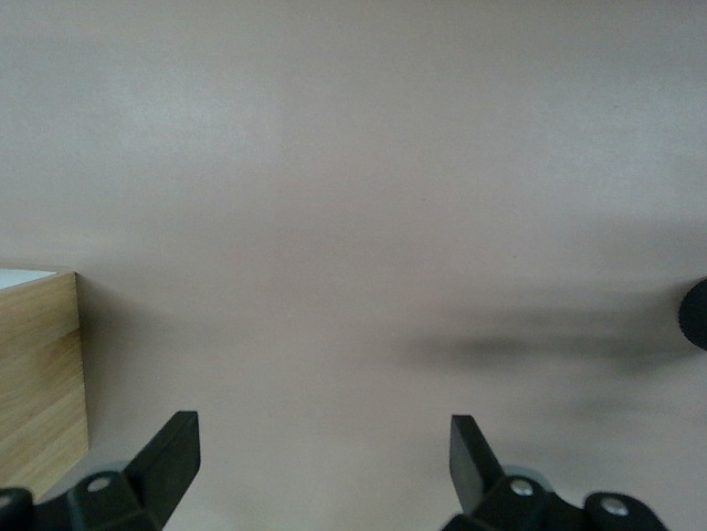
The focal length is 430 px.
Question: Camera-to-point [293, 408] range? I need it in millimeters.
Answer: ~564mm

Question: From this vantage point, how far off is point [198, 349]? I need it in millimeters.
Answer: ~554mm

Question: Estimate the distance between the camera and point [348, 378]. I need it in millimeters.
Answer: ~551mm

Question: Give me the depth of point [214, 305]. I need it in millimeters.
Answer: ~541mm

Question: How much distance separates the camera from point [636, 217]? I need it in millimeters.
Answer: ~495mm

Question: From the viewpoint of this shot, is point [145, 407] under 400mm away? (yes/no)
Answer: No

